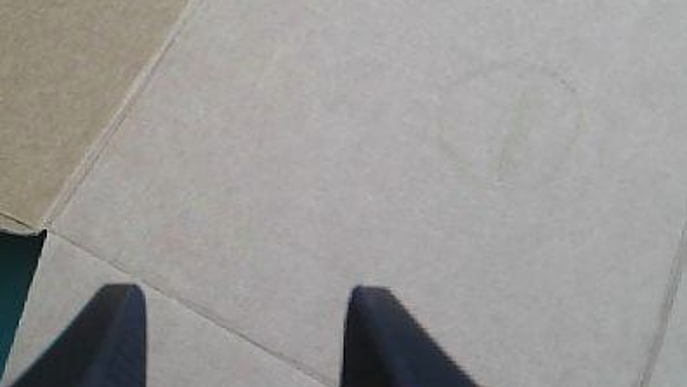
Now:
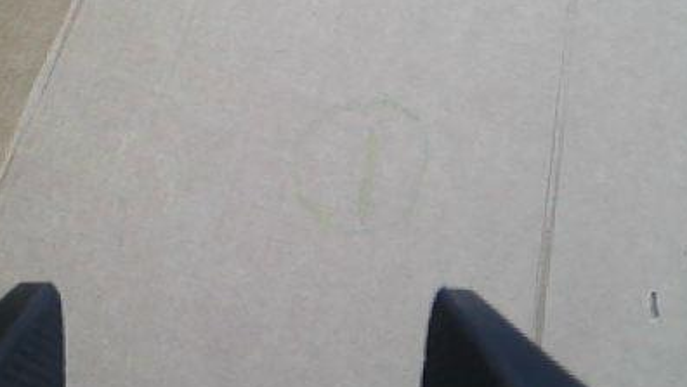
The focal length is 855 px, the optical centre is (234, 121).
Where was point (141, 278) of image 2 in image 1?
[273, 182]
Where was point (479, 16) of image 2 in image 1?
[656, 7]
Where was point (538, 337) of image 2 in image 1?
[663, 325]
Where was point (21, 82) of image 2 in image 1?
out of view
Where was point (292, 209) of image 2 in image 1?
[432, 150]
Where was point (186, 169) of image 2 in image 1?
[333, 92]
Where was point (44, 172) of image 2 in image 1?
[196, 66]
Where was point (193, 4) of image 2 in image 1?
out of view
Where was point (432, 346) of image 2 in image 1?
on the gripper
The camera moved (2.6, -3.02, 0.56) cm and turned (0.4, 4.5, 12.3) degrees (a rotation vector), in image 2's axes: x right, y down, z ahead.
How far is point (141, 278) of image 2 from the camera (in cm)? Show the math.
Match in image 1: (273, 182)
Lens distortion: small
Corrected for the turn = (273, 182) rotated by (-0.4, -4.5, -12.3) degrees = (219, 185)
Disparity in y = 185 − 278 = -93 px
Pixels from centre = 185 − 121 = 64 px
Depth = (focal length × move down − pixels from centre × move ahead) / disparity = (855 × (-3.02) − 64 × 0.56) / (-93) = (-2582.1 − 35.84) / (-93) = -2617.94 / (-93) = 28.1 cm
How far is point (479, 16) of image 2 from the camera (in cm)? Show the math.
Match in image 1: (656, 7)
Lens distortion: small
Corrected for the turn = (656, 7) rotated by (-0.4, -4.5, -12.3) degrees = (544, -61)
Disparity in y = -61 − 16 = -77 px
Pixels from centre = -61 − 121 = -182 px
Depth = (focal length × move down − pixels from centre × move ahead) / disparity = (855 × (-3.02) − (-182) × 0.56) / (-77) = (-2582.1 − (-101.92)) / (-77) = -2480.18 / (-77) = 32.2 cm
